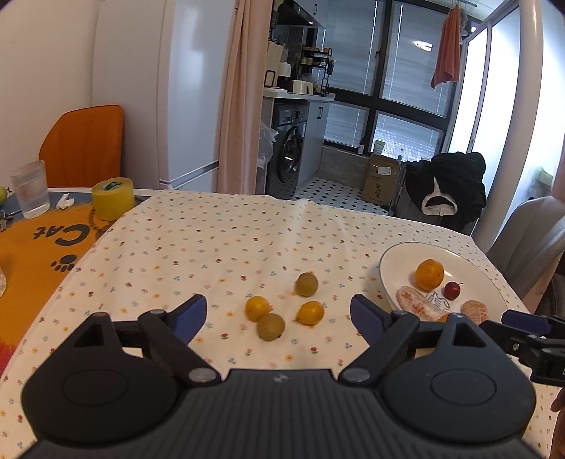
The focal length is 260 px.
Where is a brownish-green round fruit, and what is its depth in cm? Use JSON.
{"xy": [271, 326], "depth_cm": 23.3}
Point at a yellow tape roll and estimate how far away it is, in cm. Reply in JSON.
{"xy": [112, 195], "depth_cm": 36.4}
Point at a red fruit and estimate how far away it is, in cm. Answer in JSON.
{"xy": [452, 289], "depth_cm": 29.9}
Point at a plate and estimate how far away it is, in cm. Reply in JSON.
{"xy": [401, 260], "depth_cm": 33.8}
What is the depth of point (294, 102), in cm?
165.3
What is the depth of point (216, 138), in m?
1.08
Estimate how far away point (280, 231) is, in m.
0.39
